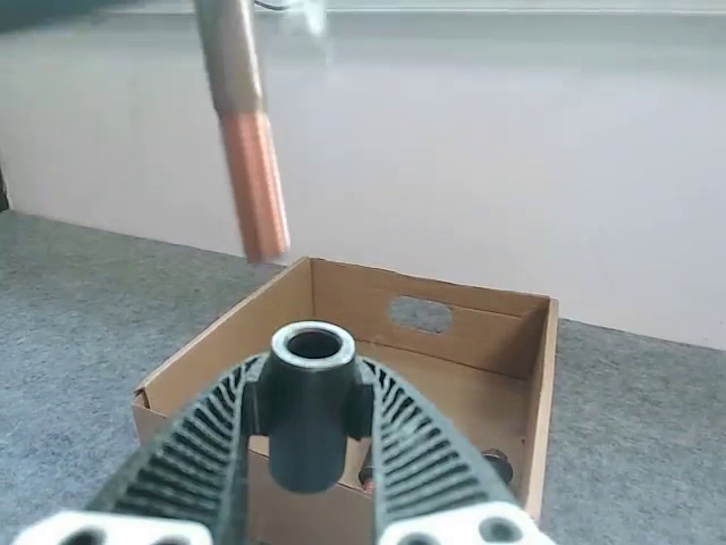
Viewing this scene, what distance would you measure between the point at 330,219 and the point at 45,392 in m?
0.278

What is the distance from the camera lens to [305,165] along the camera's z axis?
49.7 centimetres

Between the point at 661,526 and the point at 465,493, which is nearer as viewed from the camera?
the point at 465,493

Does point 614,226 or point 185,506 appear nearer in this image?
point 185,506

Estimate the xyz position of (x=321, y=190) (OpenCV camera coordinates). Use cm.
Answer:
(-4.9, -8.1, 50.2)

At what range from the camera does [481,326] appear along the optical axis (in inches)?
14.70

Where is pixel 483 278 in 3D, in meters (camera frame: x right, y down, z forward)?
(0.103, 0.005, 0.469)

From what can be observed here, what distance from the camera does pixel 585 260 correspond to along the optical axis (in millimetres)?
425

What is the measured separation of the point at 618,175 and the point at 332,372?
356 mm

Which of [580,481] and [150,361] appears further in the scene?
[150,361]

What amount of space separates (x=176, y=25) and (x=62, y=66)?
0.179 metres

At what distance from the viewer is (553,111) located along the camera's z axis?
1.276 ft

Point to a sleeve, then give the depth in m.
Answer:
(309, 392), 0.108 m

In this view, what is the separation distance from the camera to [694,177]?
0.369 metres

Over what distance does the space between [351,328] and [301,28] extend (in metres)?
0.261

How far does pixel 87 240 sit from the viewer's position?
24.01 inches

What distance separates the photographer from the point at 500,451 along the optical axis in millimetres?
310

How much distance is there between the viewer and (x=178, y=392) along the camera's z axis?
11.03 inches
